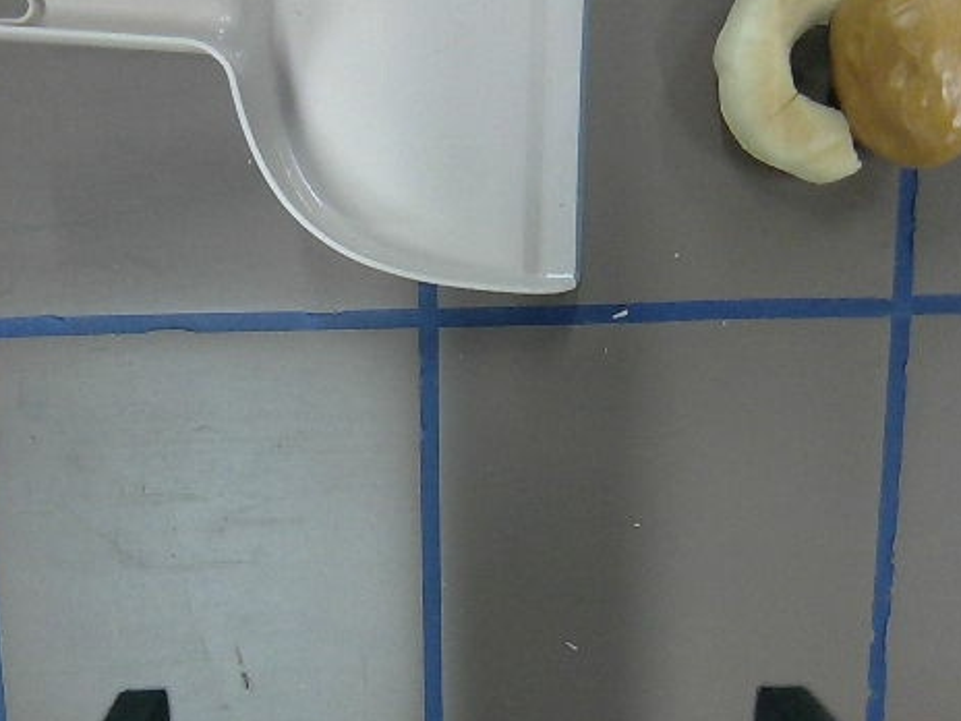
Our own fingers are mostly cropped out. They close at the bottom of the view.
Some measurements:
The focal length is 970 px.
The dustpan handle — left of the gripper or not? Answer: yes
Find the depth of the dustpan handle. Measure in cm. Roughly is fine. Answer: 40 cm
